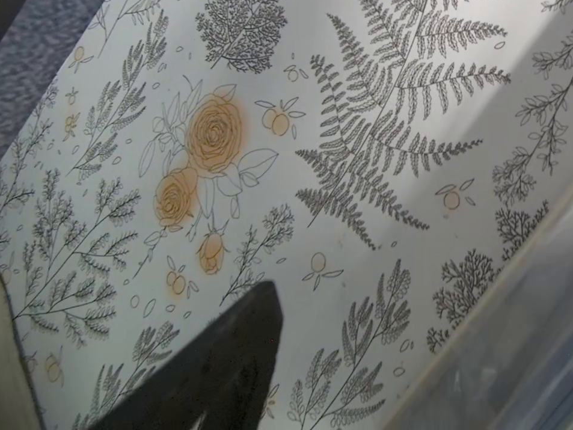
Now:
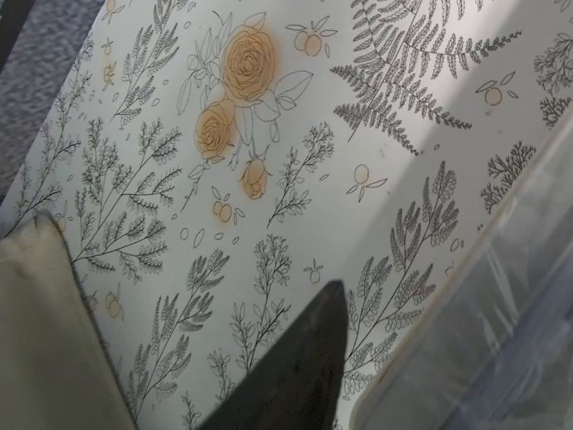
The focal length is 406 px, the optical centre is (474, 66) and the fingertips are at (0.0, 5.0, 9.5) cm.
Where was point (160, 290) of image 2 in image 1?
[105, 358]
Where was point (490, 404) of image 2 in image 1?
out of view
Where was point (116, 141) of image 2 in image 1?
[72, 196]
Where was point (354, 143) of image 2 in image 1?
[313, 229]
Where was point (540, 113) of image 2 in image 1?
[495, 224]
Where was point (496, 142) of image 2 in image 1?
[451, 246]
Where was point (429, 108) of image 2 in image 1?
[389, 204]
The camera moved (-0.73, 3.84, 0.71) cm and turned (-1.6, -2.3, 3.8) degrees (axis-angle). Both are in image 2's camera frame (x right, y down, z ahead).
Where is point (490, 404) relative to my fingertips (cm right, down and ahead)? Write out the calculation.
Same point in image 1: out of view, so can't triangulate
Depth ≈ 9.9 cm
Right of the camera ≈ 0.4 cm
Down from the camera ≈ 7.7 cm
Offset = (right, down, depth) − fingertips = (0.4, 7.7, 9.9) − (0.0, 5.0, 9.5) = (0.4, 2.7, 0.4) cm
Is that point where the fingertips would close? no
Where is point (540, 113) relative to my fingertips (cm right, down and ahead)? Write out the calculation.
Same point in image 1: (495, 224)
Lens distortion: small, but non-square pixels can throw off triangulation
Depth ≈ 16.6 cm
Right of the camera = (x − centre x) × depth ÷ focal length = (540 − 474) × 16.6 ÷ 406 = 2.7 cm
Down from the camera = (y − centre y) × depth ÷ focal length = (113 − 66) × 16.6 ÷ 406 = 1.9 cm
Offset = (right, down, depth) − fingertips = (2.7, 1.9, 16.6) − (0.0, 5.0, 9.5) = (2.7, -3.1, 7.1) cm
Is that point where the fingertips would close? no
